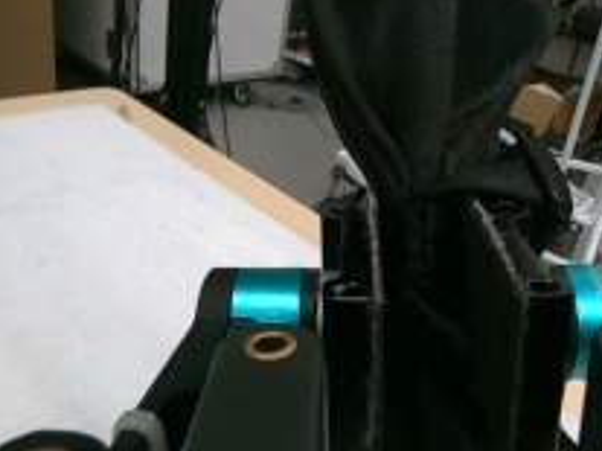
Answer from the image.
What's the straight distance from the surface at (56, 18) over to the cloth at (423, 33)? Answer in meters. 2.672 m
The cloth at (423, 33) further away than the surface at (271, 97)? no
distance from camera to the surface at (301, 376)? Answer in meters. 0.064 m
Please report the distance between the lens and the surface at (359, 65). Answer in meters. 0.097 m
